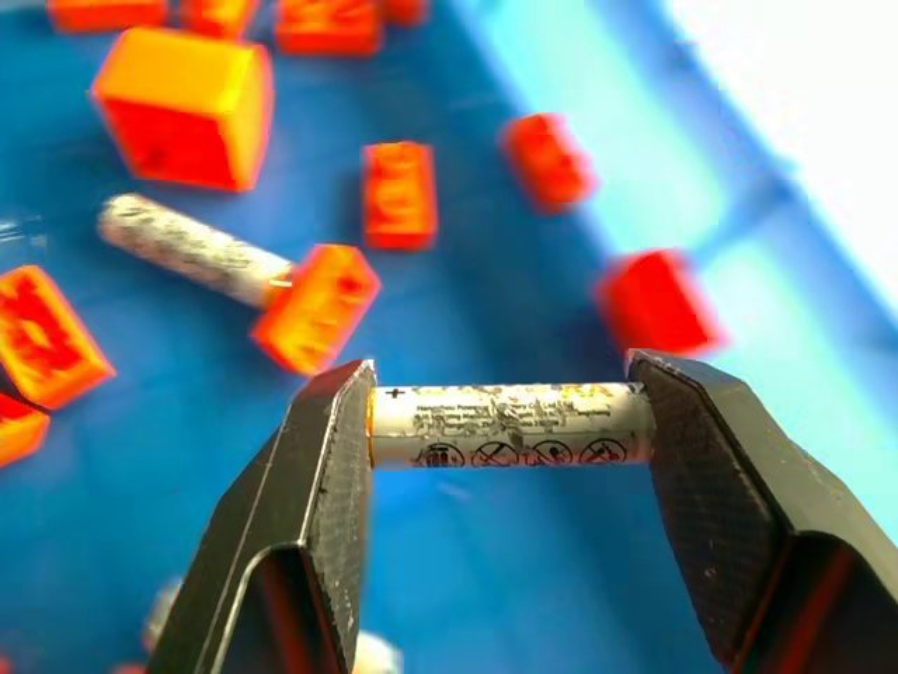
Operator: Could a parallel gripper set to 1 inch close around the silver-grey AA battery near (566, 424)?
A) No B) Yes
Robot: B) Yes
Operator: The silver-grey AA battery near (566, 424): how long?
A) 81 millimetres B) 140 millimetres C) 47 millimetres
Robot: C) 47 millimetres
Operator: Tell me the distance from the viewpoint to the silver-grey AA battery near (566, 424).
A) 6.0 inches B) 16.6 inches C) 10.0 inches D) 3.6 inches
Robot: D) 3.6 inches
